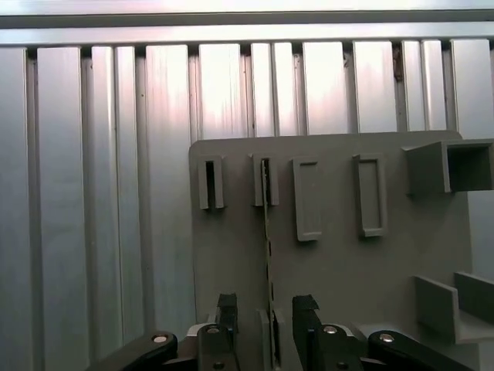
Q1. narrower than 41 mm, the grey slot block at (367, 164)?
A1. Yes

